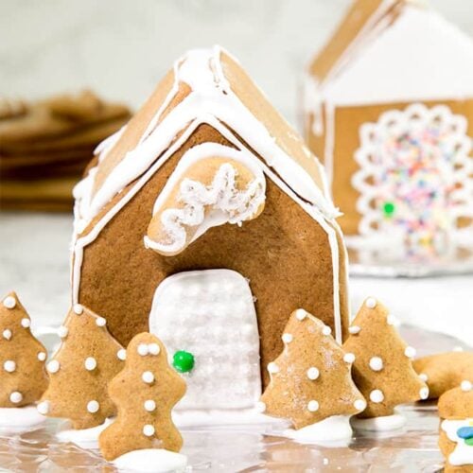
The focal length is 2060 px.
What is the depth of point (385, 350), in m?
0.817
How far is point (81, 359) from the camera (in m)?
0.808
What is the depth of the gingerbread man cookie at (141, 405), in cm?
77.7
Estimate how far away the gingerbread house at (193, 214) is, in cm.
82.0
